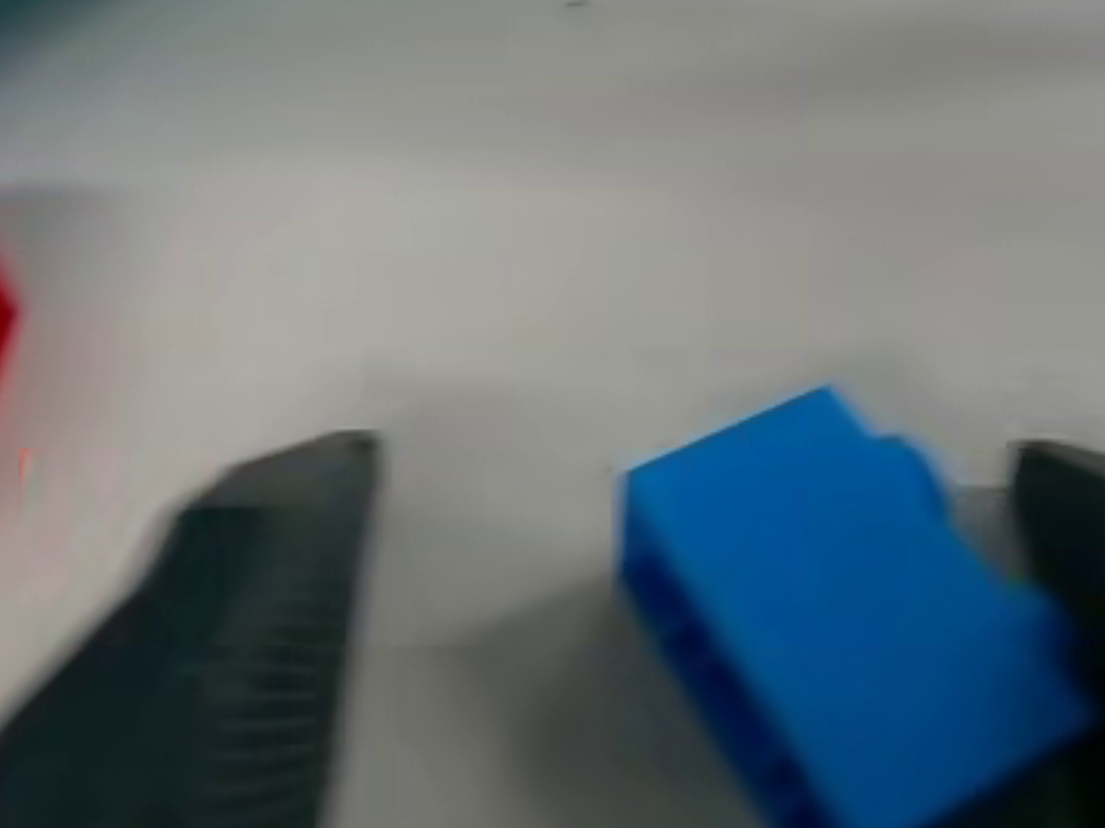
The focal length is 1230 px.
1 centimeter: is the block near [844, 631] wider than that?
Yes
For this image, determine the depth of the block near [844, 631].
Around 8.8 centimeters.
